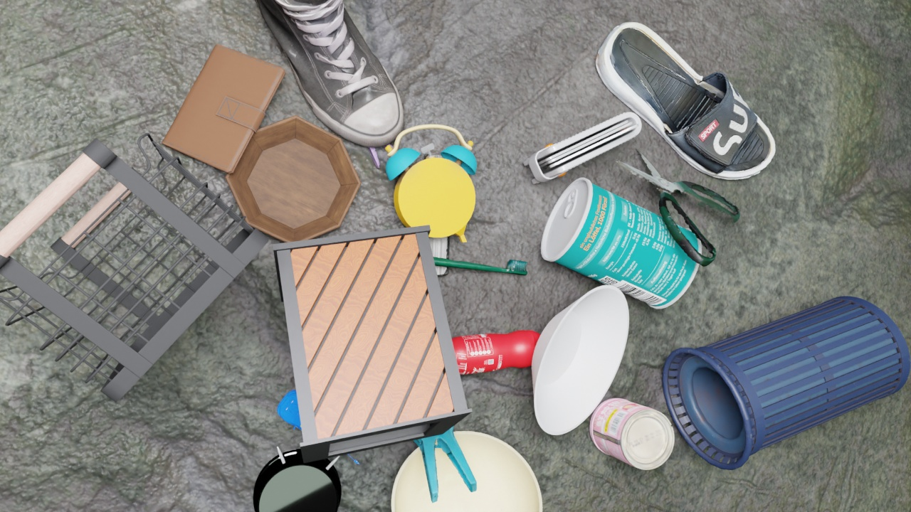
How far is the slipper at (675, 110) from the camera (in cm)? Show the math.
Edges: (610, 31), (761, 171)
True span parallel to the image plane ≈ 25.0 cm
Apparent span = √((761 - 610)² + (171 - 31)²) = 206 px
Focal length ≈ 650 px
Distance = focal length × true span / apparent span = 650 × 25.0 / 206 = 78.9 cm
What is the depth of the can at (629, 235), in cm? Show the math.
Edges: (551, 211), (692, 282)
True span parallel to the image plane ≈ 17.8 cm
Apparent span = √((692 - 551)² + (282 - 211)²) = 158 px
Distance = focal length × true span / apparent span = 650 × 17.8 / 158 = 73.2 cm
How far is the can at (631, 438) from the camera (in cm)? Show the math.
Edges: (592, 413), (672, 450)
True span parallel to the image plane ≈ 10.0 cm
Apparent span = √((672 - 592)² + (450 - 413)²) = 88 px
Distance = focal length × true span / apparent span = 650 × 10.0 / 88 = 73.9 cm
